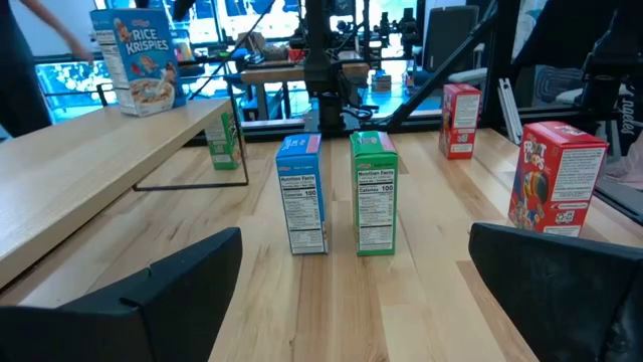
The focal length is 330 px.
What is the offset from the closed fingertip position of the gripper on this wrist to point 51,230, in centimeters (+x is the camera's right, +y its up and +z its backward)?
(-16.8, -0.7, -7.6)

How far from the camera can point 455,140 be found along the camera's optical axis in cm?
59.4

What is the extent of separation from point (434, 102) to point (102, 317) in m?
0.94

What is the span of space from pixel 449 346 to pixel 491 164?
0.40m

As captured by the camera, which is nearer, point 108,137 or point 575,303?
point 575,303

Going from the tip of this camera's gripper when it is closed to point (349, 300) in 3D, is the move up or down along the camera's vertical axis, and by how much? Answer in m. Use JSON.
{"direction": "down", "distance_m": 0.098}

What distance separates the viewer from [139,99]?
435 millimetres

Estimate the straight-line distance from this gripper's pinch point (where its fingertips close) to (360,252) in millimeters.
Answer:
281

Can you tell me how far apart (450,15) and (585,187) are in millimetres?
3167

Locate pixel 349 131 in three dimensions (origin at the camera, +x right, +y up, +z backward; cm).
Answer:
(5.9, 12.6, -76.7)

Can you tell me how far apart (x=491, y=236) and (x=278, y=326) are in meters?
0.27

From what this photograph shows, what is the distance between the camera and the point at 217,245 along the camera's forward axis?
0.294ft

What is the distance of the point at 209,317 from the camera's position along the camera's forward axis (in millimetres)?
84

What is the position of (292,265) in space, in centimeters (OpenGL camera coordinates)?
(-3.7, -9.5, -38.0)

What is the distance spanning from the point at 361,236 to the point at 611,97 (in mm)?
817

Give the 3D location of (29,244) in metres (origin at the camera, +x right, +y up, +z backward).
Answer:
(-0.159, -0.032, -0.173)

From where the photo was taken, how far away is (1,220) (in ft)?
0.64

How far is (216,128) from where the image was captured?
602 millimetres

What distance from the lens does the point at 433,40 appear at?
9.735ft

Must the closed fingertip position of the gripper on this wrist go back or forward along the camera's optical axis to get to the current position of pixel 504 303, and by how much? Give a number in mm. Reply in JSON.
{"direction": "back", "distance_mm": 20}

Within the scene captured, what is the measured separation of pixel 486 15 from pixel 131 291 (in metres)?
0.84

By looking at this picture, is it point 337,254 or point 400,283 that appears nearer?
point 400,283

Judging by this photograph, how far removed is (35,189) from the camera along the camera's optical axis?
0.23 metres

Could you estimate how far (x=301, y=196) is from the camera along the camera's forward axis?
35.4cm

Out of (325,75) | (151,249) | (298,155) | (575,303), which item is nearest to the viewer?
(575,303)

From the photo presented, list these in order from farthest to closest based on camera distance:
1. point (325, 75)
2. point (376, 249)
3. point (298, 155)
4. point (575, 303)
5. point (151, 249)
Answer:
point (325, 75)
point (151, 249)
point (376, 249)
point (298, 155)
point (575, 303)
